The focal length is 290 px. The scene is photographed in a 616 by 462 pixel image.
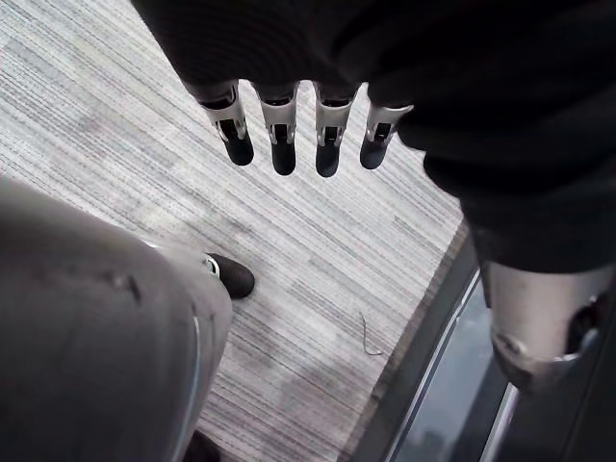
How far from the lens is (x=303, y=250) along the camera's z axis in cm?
58.7

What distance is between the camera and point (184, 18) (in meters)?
0.066

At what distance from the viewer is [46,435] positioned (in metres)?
0.089

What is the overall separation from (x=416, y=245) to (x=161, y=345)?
1.957 feet

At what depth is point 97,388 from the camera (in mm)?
106

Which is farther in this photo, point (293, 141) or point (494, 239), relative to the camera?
point (293, 141)

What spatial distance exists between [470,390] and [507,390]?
6.9 centimetres

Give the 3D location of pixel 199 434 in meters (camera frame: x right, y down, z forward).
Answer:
(-0.198, 0.330, 0.492)

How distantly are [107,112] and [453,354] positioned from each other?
0.736m

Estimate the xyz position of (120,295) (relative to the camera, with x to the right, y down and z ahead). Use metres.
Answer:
(-0.083, 0.024, 0.124)

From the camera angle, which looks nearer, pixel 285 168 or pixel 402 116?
pixel 402 116

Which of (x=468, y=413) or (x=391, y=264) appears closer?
(x=468, y=413)

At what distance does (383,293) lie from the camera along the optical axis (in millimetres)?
620

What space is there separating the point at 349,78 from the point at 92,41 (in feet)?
2.279

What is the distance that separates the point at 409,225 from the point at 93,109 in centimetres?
65.5

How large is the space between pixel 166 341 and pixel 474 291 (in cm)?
50.8

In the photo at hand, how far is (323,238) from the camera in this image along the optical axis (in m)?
0.601

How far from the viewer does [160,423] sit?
13.8 cm

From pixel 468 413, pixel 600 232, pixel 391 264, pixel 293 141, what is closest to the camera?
pixel 600 232

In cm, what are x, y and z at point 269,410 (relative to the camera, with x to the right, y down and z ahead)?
(-8.7, 31.1, 52.9)

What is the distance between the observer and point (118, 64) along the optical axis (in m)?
0.535

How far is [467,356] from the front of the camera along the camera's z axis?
1.603ft

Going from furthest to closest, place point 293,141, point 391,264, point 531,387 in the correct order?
point 391,264 → point 293,141 → point 531,387
